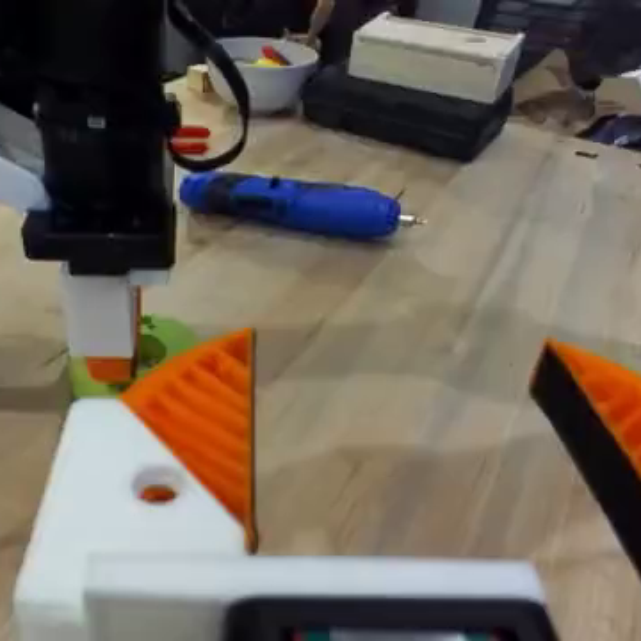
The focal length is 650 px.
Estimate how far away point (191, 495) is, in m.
0.13
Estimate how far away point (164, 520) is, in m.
0.13
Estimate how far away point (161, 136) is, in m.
0.29
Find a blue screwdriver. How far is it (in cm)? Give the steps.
Pixel: (321, 207)
Edges: (298, 229), (304, 182)
Apparent size = √((304 − 298)² + (229 − 182)²) = 47 px
Physical size ≈ 4.3 cm
Distance from the camera = focal length × physical size ÷ apparent size = 650 × 4.3 ÷ 47 = 59.5 cm
